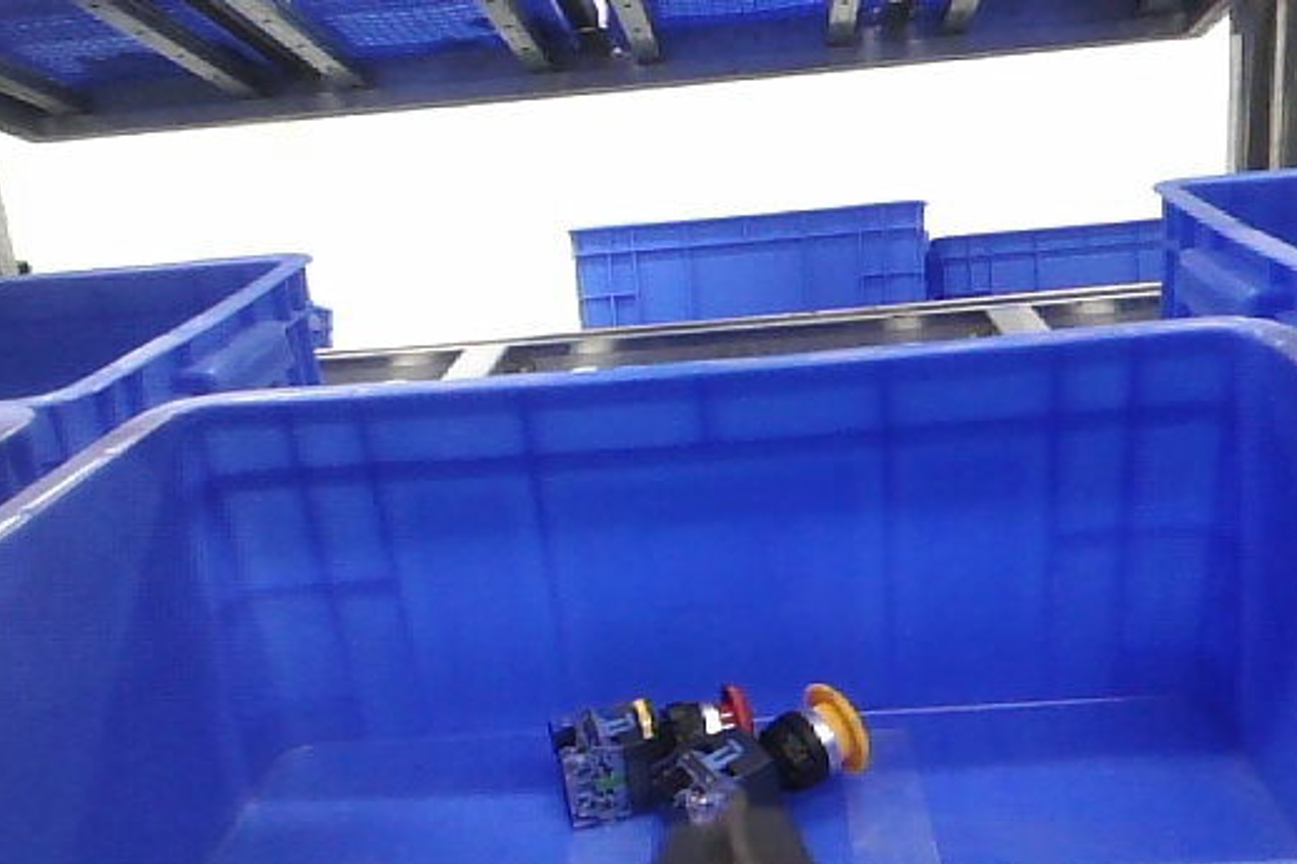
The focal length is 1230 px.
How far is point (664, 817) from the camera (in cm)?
48.5
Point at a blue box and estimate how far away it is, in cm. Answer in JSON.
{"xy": [1122, 251], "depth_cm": 185.7}
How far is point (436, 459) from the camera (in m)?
0.489
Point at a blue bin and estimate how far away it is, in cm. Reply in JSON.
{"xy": [855, 256], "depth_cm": 152.3}
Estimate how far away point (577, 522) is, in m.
0.499
